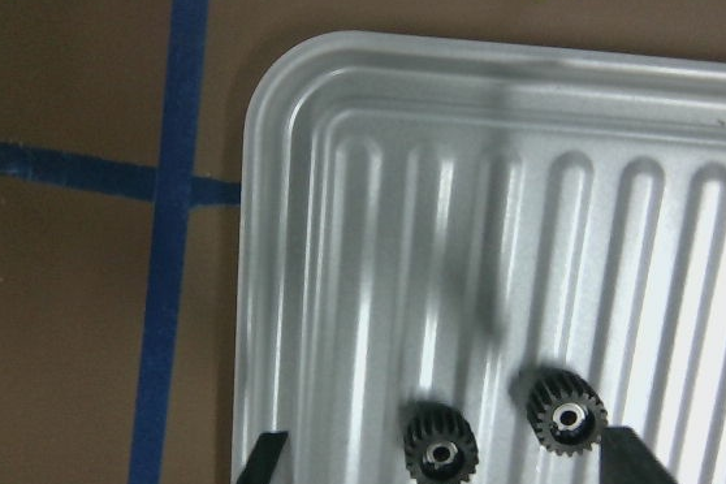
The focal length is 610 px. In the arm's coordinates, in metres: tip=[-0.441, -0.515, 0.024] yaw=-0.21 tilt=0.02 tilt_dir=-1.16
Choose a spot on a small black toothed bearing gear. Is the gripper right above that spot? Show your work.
Small black toothed bearing gear: at (440, 444)
Spot straight below the gripper: (438, 423)
Error right in the image ~ 0.001 m
Error up in the image ~ -0.006 m
Image right, in the arm's axes = (cos(yaw), sin(yaw)) = (cos(-0.21), sin(-0.21)) = (0.978, -0.208)
Image up, in the arm's axes = (-sin(yaw), cos(yaw)) = (0.208, 0.978)
Move = error right * image right + error up * image up = 0.001 * (0.978, -0.208) + (-0.006) * (0.208, 0.978) = (0.000, -0.006) m
Target = tip + move = (-0.441, -0.515) + (0.000, -0.006) = (-0.441, -0.521) m
Distance to move = sqrt(0.000**2 + (-0.006)**2) = 0.006 m
Lined up (within 0.02 m)? 0.006 < 0.02, so yes
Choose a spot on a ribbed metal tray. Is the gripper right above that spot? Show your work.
Ribbed metal tray: at (471, 212)
Spot straight below the gripper: (438, 423)
Error right in the image ~ 0.011 m
Error up in the image ~ 0.062 m
Image right, in the arm's axes = (cos(yaw), sin(yaw)) = (cos(-0.21), sin(-0.21)) = (0.978, -0.208)
Image up, in the arm's axes = (-sin(yaw), cos(yaw)) = (0.208, 0.978)
Move = error right * image right + error up * image up = 0.011 * (0.978, -0.208) + 0.062 * (0.208, 0.978) = (0.024, 0.058) m
Target = tip + move = (-0.441, -0.515) + (0.024, 0.058) = (-0.417, -0.457) m
Distance to move = sqrt(0.024**2 + 0.058**2) = 0.063 m
Lined up (within 0.02 m)? 0.063 >= 0.02, so no
